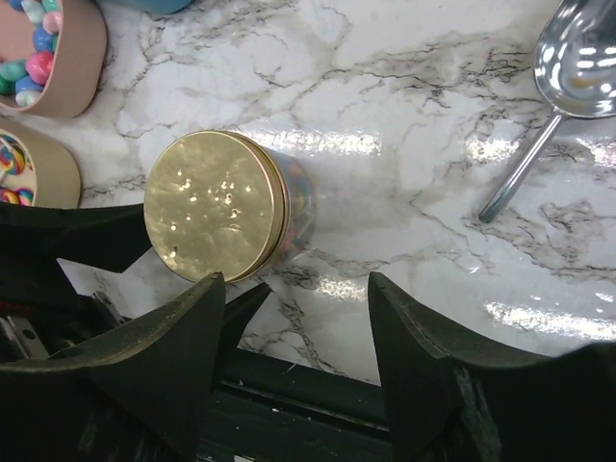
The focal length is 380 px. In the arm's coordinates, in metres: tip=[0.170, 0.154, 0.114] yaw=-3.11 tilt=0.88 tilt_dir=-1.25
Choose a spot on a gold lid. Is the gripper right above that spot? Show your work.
Gold lid: at (215, 202)
Where the gripper would land: (353, 257)
Error right in the picture ≈ -0.059 m
Error up in the picture ≈ 0.034 m
Picture right, in the arm's axes = (cos(yaw), sin(yaw)) = (cos(-3.11), sin(-3.11)) = (-1.000, -0.032)
Picture up, in the arm's axes = (-sin(yaw), cos(yaw)) = (0.032, -1.000)
Move = error right · picture right + error up · picture up = -0.059 · (-1.000, -0.032) + 0.034 · (0.032, -1.000) = (0.060, -0.032) m
Target = tip + move = (0.170, 0.154) + (0.060, -0.032) = (0.230, 0.122) m
Length of the move = √(0.060² + (-0.032)²) = 0.068 m
Lined up (within 0.02 m)? 0.068 ≥ 0.02, so no
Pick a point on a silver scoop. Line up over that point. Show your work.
Silver scoop: at (574, 66)
Where the gripper would land: (353, 257)
Error right in the picture ≈ 0.116 m
Error up in the picture ≈ 0.098 m
Picture right, in the arm's axes = (cos(yaw), sin(yaw)) = (cos(-3.11), sin(-3.11)) = (-1.000, -0.032)
Picture up, in the arm's axes = (-sin(yaw), cos(yaw)) = (0.032, -1.000)
Move = error right · picture right + error up · picture up = 0.116 · (-1.000, -0.032) + 0.098 · (0.032, -1.000) = (-0.113, -0.102) m
Target = tip + move = (0.170, 0.154) + (-0.113, -0.102) = (0.057, 0.052) m
Length of the move = √((-0.113)² + (-0.102)²) = 0.152 m
Lined up before moving (within 0.02 m)? 0.152 ≥ 0.02, so no
